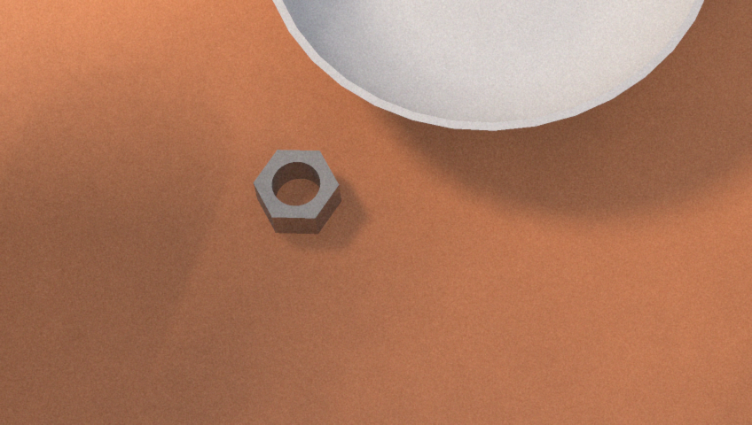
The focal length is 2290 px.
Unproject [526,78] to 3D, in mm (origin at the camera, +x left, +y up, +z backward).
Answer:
(-53, 47, -807)

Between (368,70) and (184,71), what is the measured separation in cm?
7.1

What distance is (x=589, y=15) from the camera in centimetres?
81.7

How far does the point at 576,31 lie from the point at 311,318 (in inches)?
5.58

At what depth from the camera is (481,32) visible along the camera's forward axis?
817mm

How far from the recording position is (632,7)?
2.658 ft

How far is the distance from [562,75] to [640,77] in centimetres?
4.3

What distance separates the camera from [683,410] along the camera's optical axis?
2.488 ft

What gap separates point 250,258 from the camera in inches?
31.10

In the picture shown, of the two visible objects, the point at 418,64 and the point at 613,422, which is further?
the point at 418,64

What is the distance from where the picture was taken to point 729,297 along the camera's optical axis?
774mm

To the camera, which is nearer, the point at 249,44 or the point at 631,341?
the point at 631,341

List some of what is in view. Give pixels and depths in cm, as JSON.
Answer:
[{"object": "nut", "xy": [291, 170], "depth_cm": 79.5}]

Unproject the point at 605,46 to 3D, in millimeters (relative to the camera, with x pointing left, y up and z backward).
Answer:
(-81, 59, -806)

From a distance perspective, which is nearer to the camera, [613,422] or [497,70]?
[613,422]

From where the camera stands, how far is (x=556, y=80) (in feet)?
2.631

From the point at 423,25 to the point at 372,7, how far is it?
2.0 cm

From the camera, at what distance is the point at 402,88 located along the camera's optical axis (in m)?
0.796
